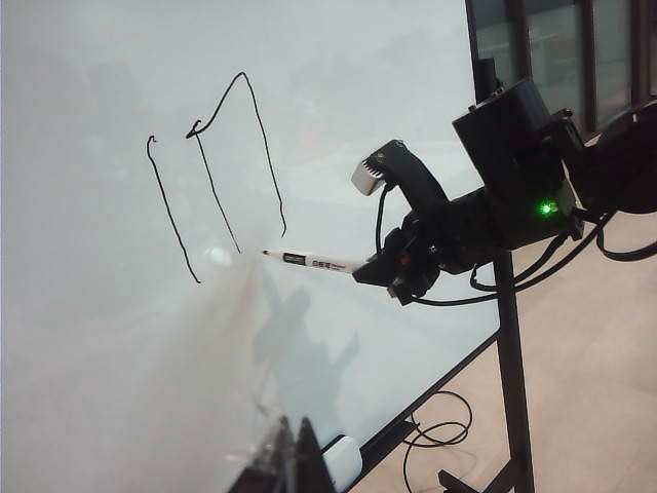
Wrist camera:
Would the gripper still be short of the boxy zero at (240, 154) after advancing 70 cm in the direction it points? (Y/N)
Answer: N.
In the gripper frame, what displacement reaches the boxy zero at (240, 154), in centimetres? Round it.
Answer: 10 cm to the left / 7 cm down / 42 cm forward.
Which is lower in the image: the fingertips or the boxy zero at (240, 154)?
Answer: The fingertips.
